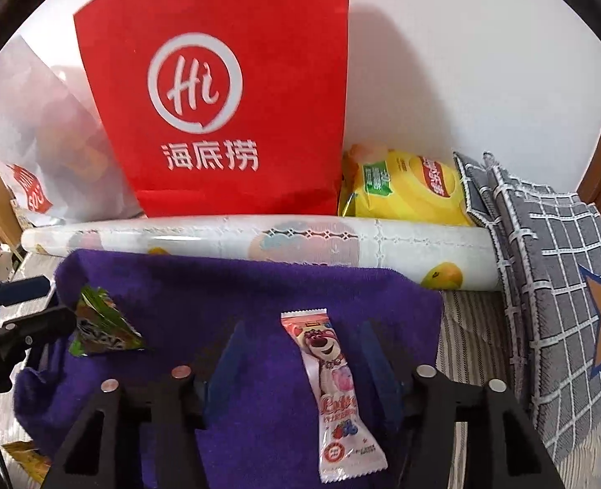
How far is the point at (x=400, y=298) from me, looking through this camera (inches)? It's about 6.7 inches away.
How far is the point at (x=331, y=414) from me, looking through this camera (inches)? It's about 5.0 inches away.
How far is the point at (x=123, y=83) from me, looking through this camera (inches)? It's about 5.7 inches away.
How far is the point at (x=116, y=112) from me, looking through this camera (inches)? It's about 6.5 inches away.
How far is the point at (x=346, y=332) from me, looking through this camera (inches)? It's about 7.0 inches away.
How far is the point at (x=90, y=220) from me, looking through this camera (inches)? It's about 9.4 inches away.
